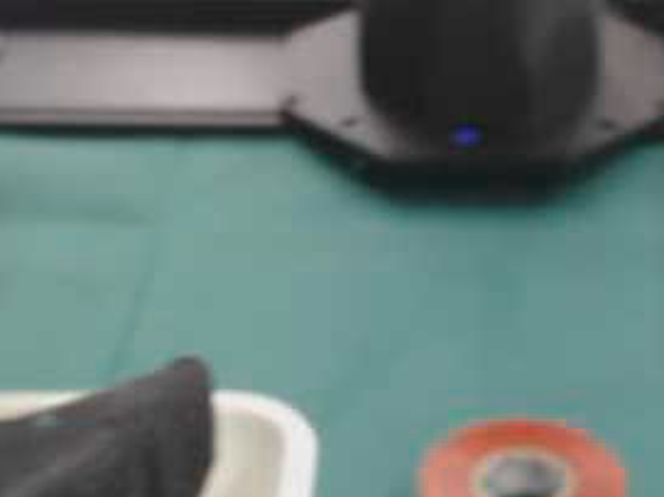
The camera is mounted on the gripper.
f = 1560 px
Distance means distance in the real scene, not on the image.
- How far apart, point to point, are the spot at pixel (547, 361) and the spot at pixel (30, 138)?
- Around 328mm.
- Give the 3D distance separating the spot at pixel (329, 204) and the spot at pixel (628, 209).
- Around 147mm.
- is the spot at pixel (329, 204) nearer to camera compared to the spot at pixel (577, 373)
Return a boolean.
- False
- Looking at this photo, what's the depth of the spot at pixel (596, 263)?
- Around 717mm.
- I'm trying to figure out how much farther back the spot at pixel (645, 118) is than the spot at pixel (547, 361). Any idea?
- Around 147mm.
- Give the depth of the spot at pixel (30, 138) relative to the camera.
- Around 840mm.
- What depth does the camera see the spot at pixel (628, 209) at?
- Around 757mm.
